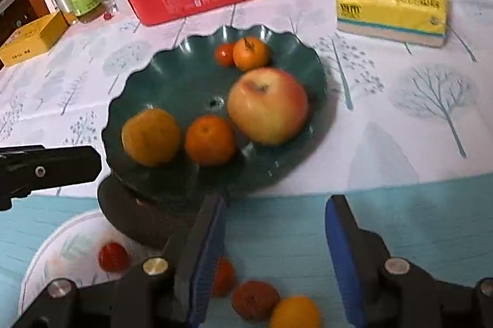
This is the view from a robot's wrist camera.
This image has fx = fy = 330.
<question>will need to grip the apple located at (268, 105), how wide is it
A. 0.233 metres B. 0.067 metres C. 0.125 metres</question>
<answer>B</answer>
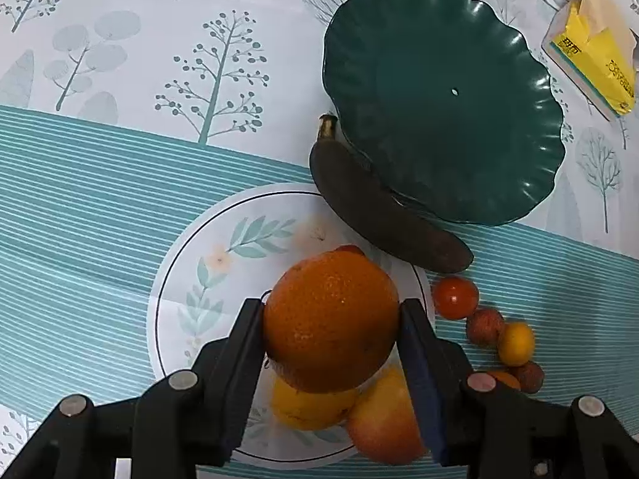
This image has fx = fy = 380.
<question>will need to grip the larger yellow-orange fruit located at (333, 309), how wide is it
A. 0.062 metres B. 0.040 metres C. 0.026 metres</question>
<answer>B</answer>
